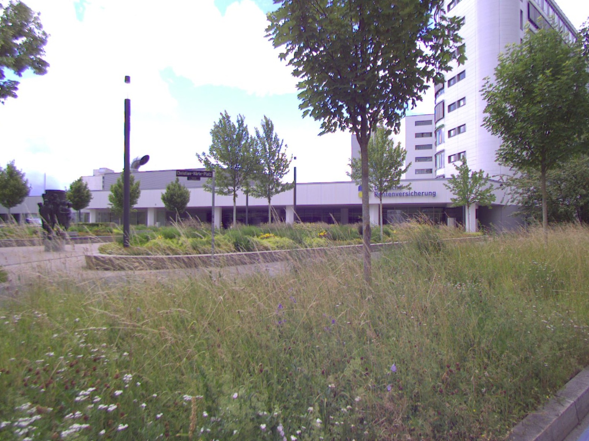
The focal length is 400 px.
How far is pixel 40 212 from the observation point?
22209 millimetres

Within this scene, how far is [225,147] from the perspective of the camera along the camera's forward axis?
20.1 meters

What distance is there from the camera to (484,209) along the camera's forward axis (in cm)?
4590

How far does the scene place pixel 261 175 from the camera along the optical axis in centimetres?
2276

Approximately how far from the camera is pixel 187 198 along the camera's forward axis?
4230cm

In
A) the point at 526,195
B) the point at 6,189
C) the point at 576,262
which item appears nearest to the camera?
the point at 576,262

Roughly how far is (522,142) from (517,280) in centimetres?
648

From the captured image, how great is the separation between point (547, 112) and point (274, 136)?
15305 millimetres

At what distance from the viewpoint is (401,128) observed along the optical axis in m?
5.76

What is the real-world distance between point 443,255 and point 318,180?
37.1 m

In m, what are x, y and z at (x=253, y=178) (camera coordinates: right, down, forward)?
(-2.12, -2.12, 20.60)

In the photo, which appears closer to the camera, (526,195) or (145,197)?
(526,195)

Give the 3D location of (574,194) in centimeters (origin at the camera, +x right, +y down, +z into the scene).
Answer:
(1244, -111, 1768)

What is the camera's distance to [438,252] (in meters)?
8.50

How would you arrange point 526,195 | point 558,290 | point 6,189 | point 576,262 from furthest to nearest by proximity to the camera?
1. point 6,189
2. point 526,195
3. point 576,262
4. point 558,290

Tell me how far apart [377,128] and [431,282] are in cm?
288

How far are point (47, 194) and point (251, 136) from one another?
1200 cm

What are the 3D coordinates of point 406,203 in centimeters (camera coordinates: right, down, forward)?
(1326, -189, 4697)

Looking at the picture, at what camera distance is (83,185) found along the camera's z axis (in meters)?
37.3

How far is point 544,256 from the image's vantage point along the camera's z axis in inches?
300

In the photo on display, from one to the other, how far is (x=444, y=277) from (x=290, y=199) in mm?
38997

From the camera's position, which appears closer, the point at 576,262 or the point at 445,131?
the point at 576,262

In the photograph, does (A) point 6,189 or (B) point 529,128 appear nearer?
(B) point 529,128
